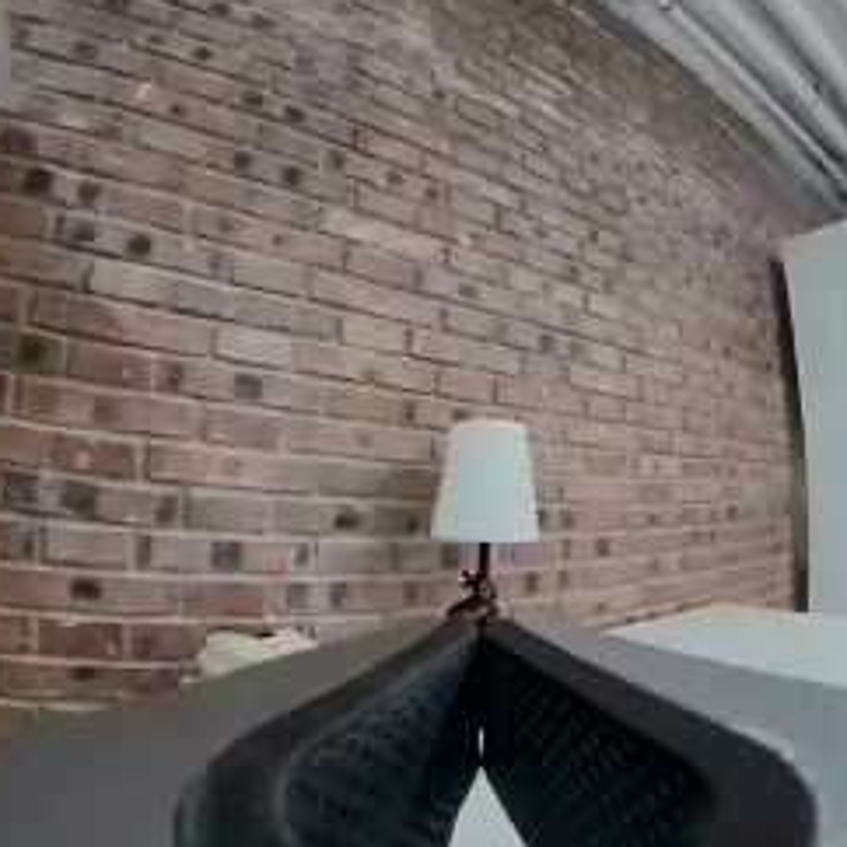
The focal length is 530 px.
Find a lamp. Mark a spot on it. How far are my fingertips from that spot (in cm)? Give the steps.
Where the fingertips would meet: pixel (501, 611), depth ≈ 11.0 cm
Lamp: pixel (484, 491), depth ≈ 71.4 cm
Forward = object depth - fingertip depth = 71.4 - 11.0 = 60.4 cm
Right of the fingertips ≈ 1.9 cm
Down from the fingertips ≈ 11.6 cm
Distance = sqrt(forward^2 + right^2 + down^2) = sqrt(60.4^2 + 1.9^2 + 11.6^2) = 61.5 cm
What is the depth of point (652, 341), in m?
1.244
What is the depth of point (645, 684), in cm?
8.0
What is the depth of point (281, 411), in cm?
73.1
